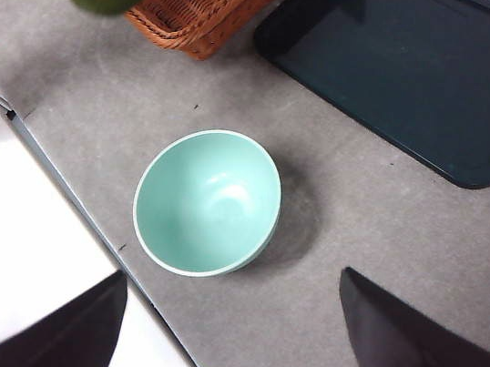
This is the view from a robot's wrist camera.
the teal bowl at (206, 205) depth along approach from fingertips:
23.3 centimeters
left/right shift for the teal bowl at (206, 205):
left 2.5 centimeters
